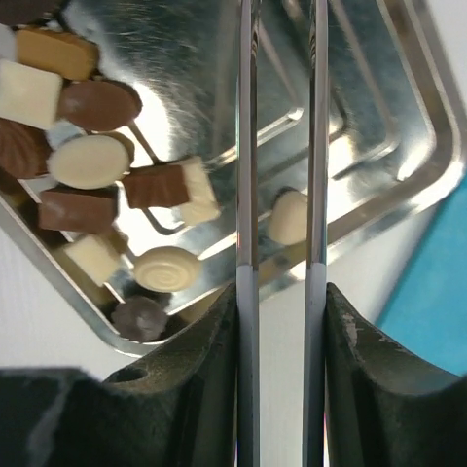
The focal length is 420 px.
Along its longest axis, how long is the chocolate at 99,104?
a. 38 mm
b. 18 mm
a
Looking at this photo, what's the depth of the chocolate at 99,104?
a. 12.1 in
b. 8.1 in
b
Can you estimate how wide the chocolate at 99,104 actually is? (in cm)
2.4 cm
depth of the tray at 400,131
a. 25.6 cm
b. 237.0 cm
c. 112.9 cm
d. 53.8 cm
a
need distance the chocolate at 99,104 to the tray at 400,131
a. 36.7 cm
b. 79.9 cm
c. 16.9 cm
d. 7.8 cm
c
